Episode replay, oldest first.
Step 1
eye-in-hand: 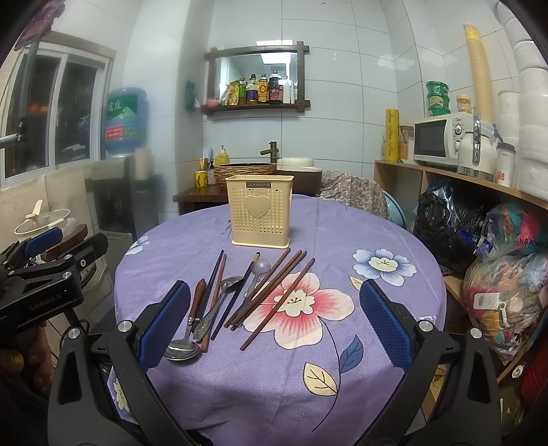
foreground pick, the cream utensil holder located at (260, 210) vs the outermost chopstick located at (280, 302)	The outermost chopstick
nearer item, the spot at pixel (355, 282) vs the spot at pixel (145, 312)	The spot at pixel (145, 312)
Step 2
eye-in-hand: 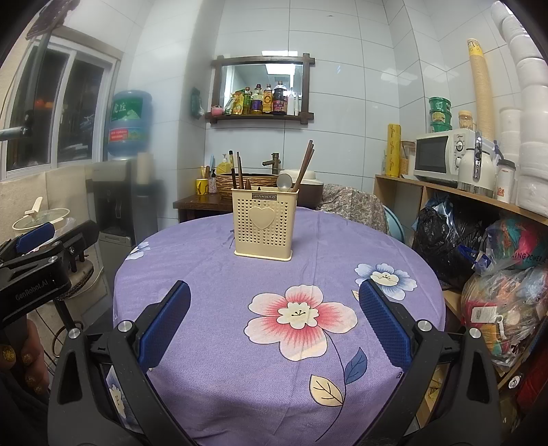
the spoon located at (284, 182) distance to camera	467 mm
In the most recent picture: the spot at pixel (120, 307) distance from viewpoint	251 mm
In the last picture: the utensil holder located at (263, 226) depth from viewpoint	450 mm
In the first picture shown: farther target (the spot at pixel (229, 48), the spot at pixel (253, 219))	The spot at pixel (229, 48)
